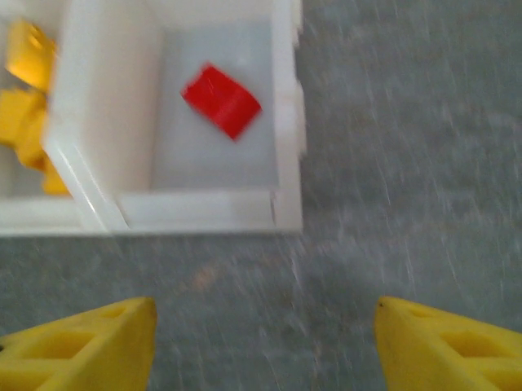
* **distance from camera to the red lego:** 218 millimetres.
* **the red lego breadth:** 32 millimetres.
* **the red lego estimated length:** 49 millimetres.
